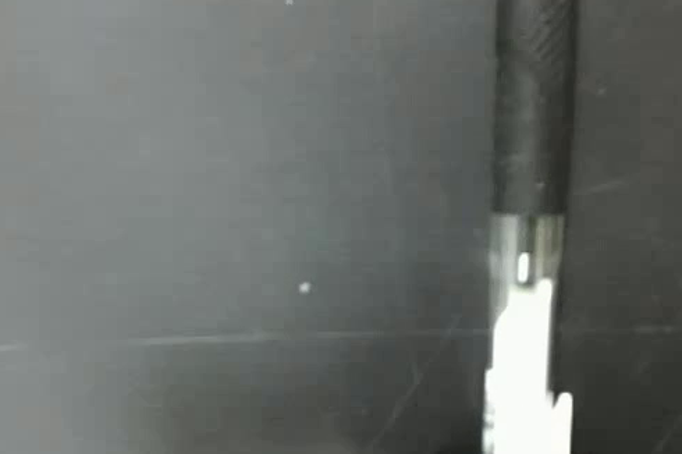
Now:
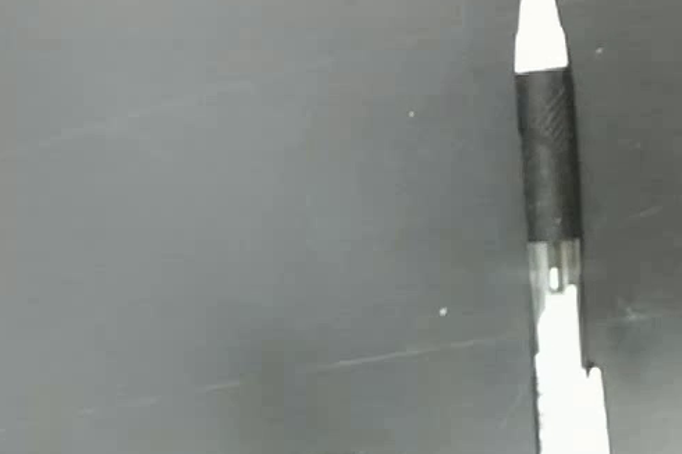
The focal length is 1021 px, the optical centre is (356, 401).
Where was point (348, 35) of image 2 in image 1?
out of view
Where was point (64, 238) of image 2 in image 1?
out of view
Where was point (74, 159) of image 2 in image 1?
out of view
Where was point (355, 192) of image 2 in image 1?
[201, 103]
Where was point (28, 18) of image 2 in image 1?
out of view
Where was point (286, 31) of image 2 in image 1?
out of view
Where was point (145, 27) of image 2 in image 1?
out of view
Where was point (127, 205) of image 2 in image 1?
out of view
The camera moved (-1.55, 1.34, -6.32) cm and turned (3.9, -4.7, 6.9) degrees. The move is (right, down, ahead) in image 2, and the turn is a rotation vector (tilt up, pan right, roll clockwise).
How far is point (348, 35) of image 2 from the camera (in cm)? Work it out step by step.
Same point in image 1: out of view, so can't triangulate
Estimated depth ≈ 22.1 cm
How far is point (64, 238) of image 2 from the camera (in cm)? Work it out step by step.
Same point in image 1: out of view, so can't triangulate
Estimated depth ≈ 24.0 cm
